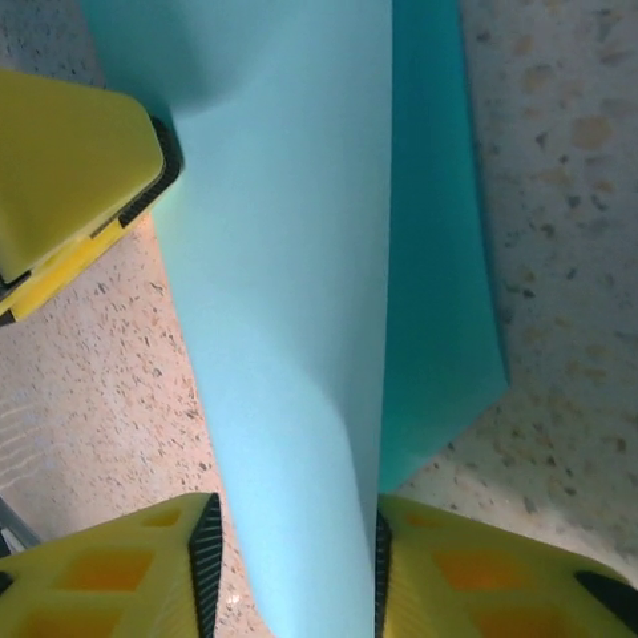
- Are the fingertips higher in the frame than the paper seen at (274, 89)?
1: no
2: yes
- 1
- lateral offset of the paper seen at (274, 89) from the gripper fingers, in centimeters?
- left: 0.3 cm
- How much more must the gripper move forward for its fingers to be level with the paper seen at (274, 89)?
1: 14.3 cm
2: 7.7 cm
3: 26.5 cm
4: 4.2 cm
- 4
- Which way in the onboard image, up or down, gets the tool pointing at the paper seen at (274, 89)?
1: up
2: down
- 1
